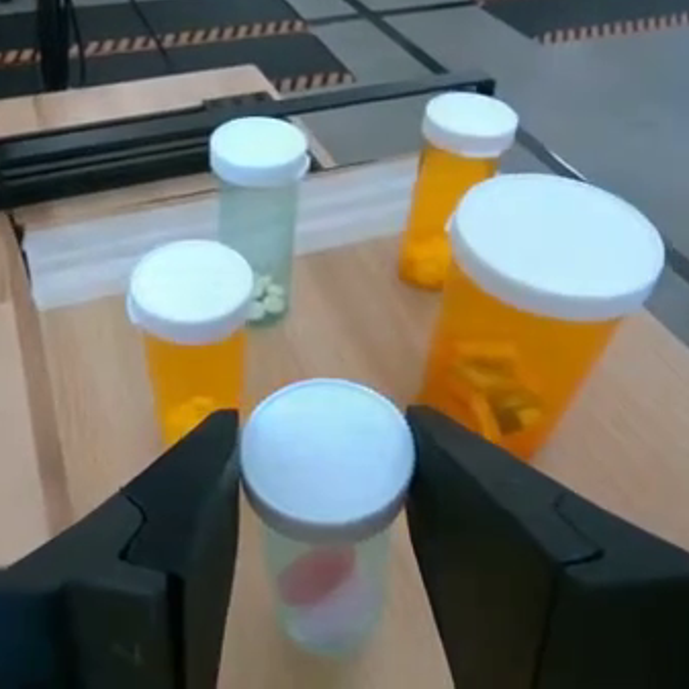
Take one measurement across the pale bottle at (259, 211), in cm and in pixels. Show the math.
Real size ≈ 6.4 cm
Endpoints: (259, 117), (259, 324)
Size in the image = 324 - 117 = 207 px
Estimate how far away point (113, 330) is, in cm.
21.5
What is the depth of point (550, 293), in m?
0.14
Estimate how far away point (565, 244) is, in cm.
14.5
